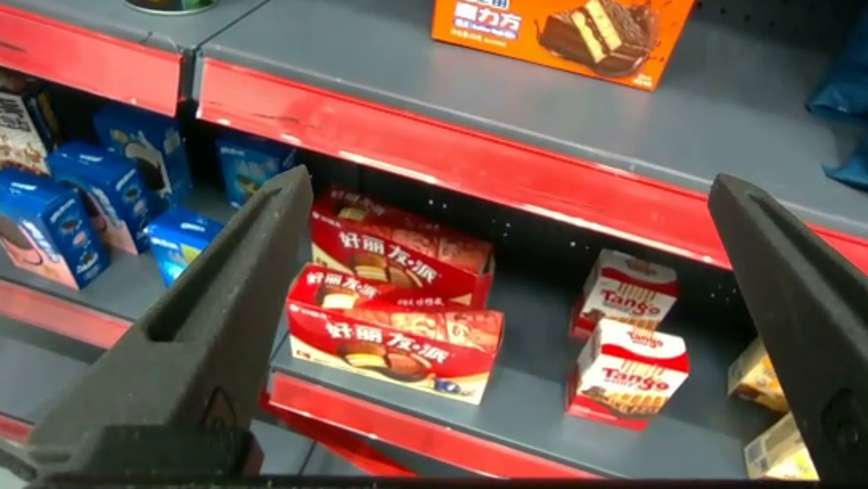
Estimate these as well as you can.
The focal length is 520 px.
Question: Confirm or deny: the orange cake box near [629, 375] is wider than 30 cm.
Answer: no

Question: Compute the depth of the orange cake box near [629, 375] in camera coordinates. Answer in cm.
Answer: 57.1

